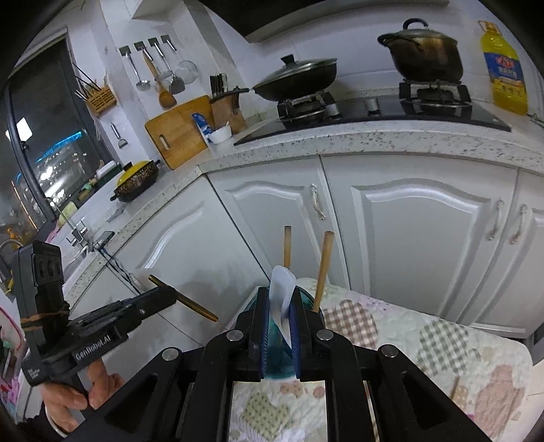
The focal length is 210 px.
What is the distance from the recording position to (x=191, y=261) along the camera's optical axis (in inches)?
27.89

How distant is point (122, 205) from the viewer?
79.0 cm

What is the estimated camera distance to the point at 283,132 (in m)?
0.489

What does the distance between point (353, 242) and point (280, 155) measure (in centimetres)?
30.1

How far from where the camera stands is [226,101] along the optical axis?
78.6cm

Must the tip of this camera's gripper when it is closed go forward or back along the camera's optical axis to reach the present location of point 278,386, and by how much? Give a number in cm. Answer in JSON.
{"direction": "forward", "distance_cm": 16.0}

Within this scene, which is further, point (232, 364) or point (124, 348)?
point (124, 348)

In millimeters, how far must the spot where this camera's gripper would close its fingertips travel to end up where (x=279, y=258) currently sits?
726

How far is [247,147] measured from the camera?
0.509 m

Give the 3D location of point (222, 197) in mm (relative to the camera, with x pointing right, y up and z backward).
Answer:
(-188, 163, -744)

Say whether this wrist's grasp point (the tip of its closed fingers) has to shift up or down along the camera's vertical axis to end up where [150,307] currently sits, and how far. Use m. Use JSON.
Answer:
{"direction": "down", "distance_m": 0.019}

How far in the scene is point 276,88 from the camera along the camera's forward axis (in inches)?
20.52

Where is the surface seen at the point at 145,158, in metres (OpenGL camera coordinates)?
(-0.715, 0.458, -0.935)

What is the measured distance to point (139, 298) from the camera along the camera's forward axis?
14.9 cm

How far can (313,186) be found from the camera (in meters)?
0.482

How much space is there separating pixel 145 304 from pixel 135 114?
1.079 meters

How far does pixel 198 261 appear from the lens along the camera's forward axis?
0.731 m

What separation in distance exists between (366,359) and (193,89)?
1.228 metres

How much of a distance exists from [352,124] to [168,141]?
2.644 ft

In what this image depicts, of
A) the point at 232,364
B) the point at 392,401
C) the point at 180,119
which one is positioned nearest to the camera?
the point at 392,401

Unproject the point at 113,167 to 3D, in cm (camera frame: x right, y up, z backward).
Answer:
(-86.1, 39.7, -82.4)

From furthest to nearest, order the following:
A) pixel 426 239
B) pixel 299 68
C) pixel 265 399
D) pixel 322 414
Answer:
pixel 299 68, pixel 426 239, pixel 265 399, pixel 322 414

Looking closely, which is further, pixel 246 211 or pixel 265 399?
pixel 246 211

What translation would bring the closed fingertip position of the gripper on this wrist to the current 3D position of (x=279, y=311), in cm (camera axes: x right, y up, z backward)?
(0.2, -0.4, 1.2)

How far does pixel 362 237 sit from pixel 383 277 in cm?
16.7

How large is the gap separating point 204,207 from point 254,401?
2.060ft
